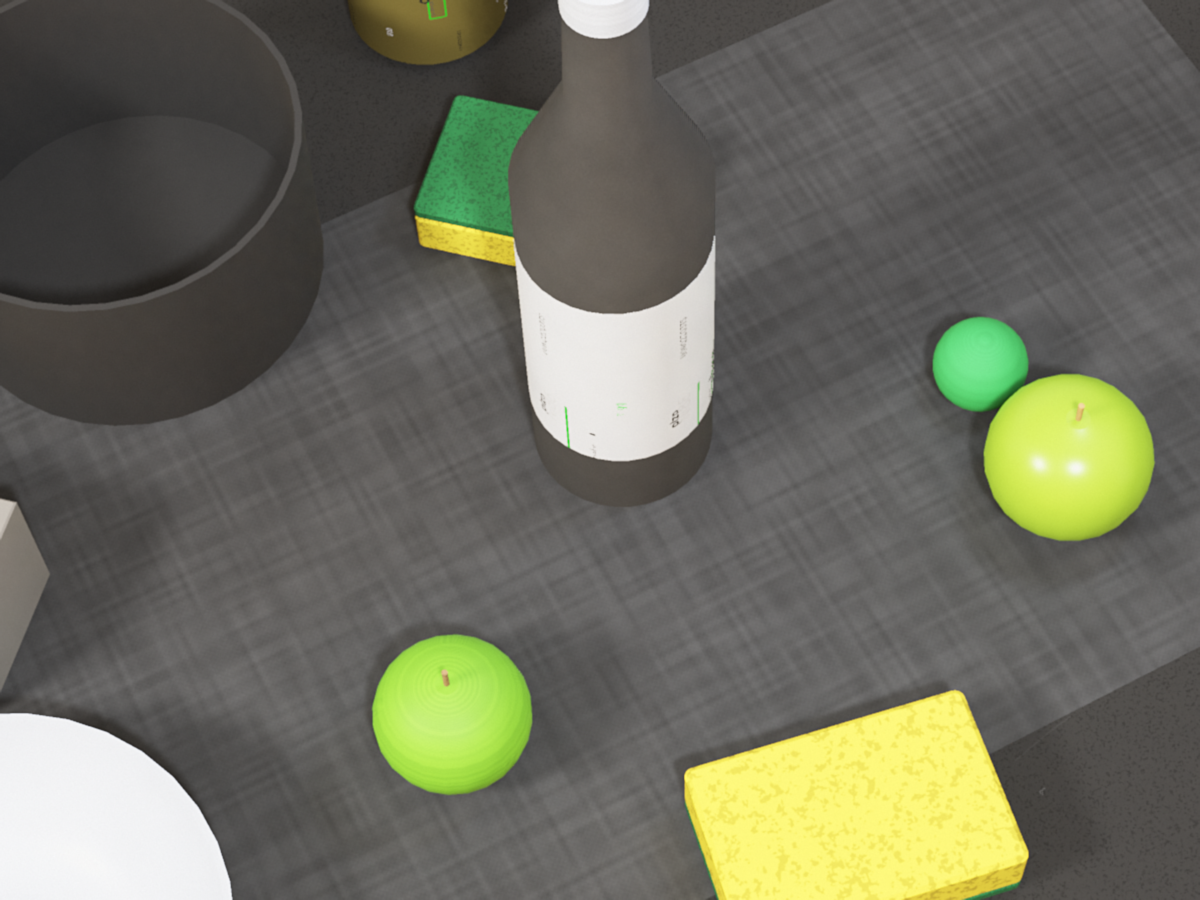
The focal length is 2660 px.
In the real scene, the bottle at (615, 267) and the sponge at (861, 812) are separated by 230 mm, point to point.
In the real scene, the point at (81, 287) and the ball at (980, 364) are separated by 394 mm, point to point.
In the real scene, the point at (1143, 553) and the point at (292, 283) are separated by 374 mm, point to point.
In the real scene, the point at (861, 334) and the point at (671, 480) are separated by 114 mm, point to point.
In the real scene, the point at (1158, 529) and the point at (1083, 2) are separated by 278 mm, point to point.
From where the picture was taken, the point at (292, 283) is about 1129 mm away.
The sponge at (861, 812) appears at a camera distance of 1009 mm.
